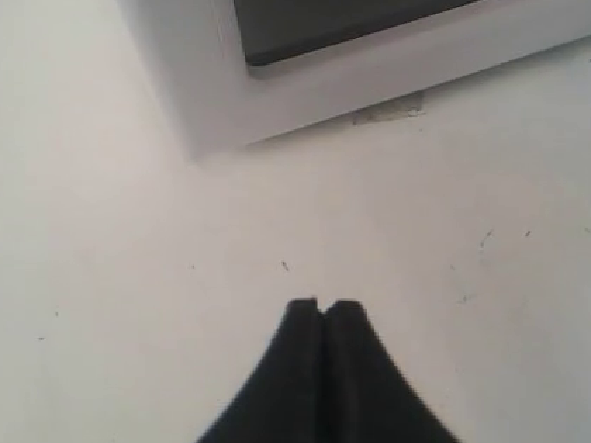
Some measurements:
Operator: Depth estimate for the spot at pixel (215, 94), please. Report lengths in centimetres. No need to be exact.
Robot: 38 cm
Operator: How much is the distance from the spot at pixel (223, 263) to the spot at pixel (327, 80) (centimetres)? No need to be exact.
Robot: 13 cm
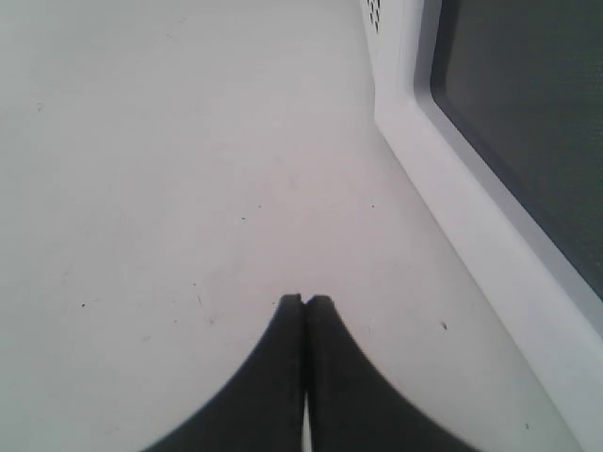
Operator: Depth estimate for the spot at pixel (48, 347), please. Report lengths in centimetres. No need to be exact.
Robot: 26 cm
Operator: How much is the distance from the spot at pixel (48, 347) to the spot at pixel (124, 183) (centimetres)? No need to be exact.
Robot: 14 cm
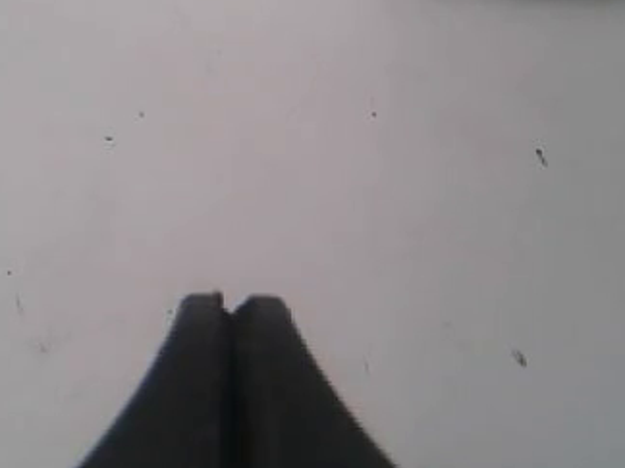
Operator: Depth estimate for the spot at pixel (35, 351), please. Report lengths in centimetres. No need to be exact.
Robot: 26 cm
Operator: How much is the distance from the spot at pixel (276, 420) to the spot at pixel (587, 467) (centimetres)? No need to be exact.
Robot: 18 cm
